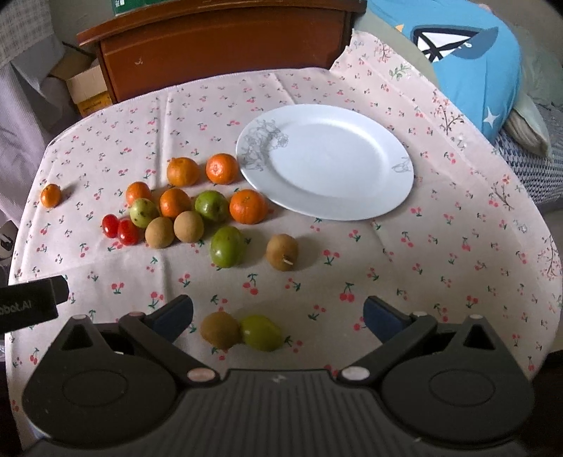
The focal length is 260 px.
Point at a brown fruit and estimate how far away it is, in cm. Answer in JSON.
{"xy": [220, 330], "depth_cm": 16.9}
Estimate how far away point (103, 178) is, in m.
0.277
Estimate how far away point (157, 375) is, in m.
0.052
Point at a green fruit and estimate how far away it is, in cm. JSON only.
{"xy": [228, 246], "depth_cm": 20.5}
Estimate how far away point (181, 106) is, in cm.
35.5
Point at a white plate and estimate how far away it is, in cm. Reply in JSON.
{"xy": [325, 160], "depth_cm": 28.9}
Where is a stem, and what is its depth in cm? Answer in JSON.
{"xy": [288, 262], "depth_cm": 19.7}
